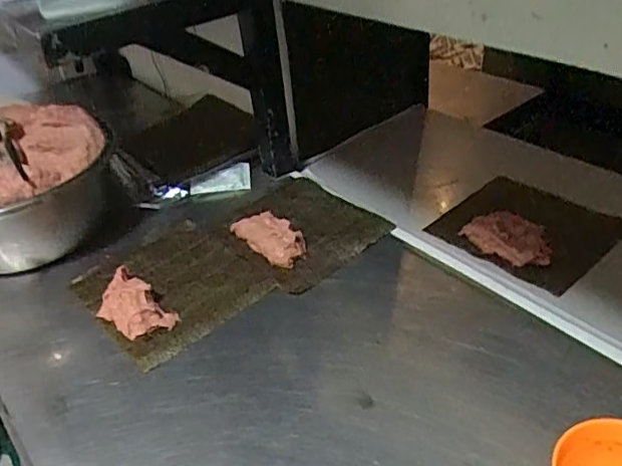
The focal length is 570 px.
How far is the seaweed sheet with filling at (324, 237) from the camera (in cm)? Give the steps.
Endpoints: (217, 235), (393, 225)
Real size ~ 24.1 cm
Size in the image = sqrt((393 - 217)**2 + (235 - 225)**2) = 176 px
Depth = focal length * real size / size in the image = 570 * 24.1 / 176 = 78.1 cm
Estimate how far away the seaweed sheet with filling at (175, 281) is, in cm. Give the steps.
Endpoints: (106, 330), (232, 248)
Real size ~ 18.8 cm
Size in the image = sqrt((232 - 106)**2 + (330 - 248)**2) = 150 px
Depth = focal length * real size / size in the image = 570 * 18.8 / 150 = 71.4 cm
